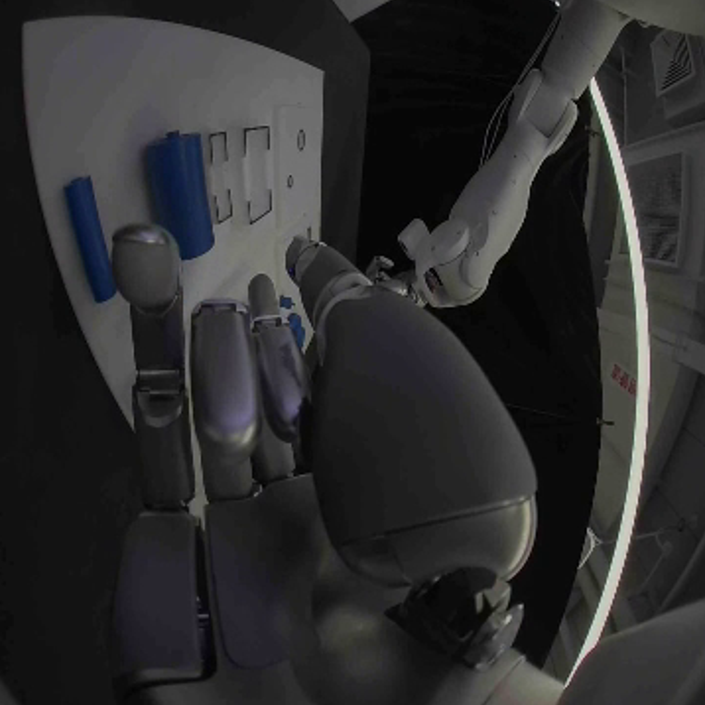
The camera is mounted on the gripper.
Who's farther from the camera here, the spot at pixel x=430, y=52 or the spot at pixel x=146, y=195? Looks like the spot at pixel x=430, y=52.
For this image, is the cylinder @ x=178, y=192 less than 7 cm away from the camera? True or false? false
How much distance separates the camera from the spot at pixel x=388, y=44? The camera is 81.0 cm from the spot at pixel x=388, y=44.
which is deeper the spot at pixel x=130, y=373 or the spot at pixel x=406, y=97 My answer is the spot at pixel x=406, y=97.
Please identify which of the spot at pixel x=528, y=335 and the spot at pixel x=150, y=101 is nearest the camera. Pretty sure it's the spot at pixel x=150, y=101.
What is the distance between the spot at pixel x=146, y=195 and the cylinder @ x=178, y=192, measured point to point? That's roughly 2.8 cm.
